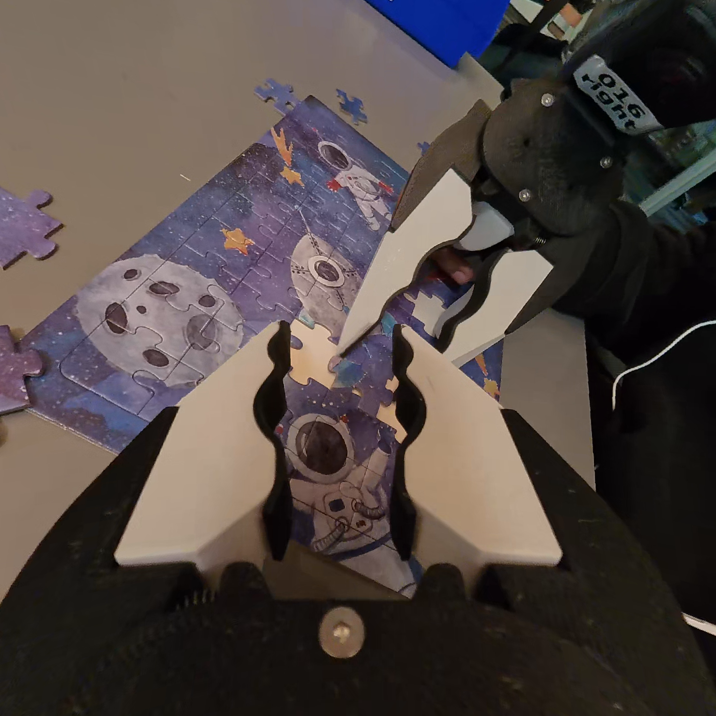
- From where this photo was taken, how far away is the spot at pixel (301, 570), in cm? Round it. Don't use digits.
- Fourteen centimetres
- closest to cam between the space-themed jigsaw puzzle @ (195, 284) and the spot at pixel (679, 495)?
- The space-themed jigsaw puzzle @ (195, 284)
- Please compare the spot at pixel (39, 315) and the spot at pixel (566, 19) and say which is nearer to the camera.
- The spot at pixel (39, 315)
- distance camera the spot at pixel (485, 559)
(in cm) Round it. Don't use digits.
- Six centimetres
